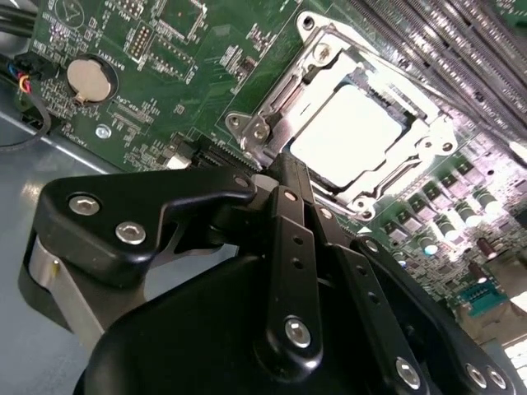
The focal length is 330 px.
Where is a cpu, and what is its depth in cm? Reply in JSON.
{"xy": [352, 135], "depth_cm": 15.7}
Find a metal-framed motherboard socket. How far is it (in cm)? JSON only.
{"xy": [362, 82], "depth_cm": 14.6}
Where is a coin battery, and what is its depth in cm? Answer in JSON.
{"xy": [89, 79], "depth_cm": 15.0}
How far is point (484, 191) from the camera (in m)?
0.18
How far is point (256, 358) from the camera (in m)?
0.06
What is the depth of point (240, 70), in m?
0.15
